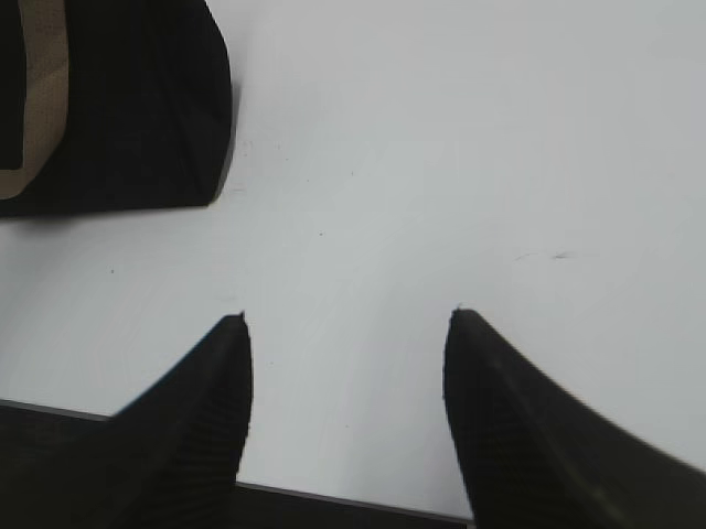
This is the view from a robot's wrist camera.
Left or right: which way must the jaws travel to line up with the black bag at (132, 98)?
Left.
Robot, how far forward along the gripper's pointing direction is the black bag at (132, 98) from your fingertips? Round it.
10in.
